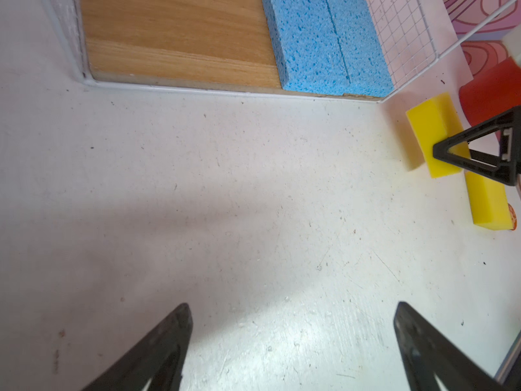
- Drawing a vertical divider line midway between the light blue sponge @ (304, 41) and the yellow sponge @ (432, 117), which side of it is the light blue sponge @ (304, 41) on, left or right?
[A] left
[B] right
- A
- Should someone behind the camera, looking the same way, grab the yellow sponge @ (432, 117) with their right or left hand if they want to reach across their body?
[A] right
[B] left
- B
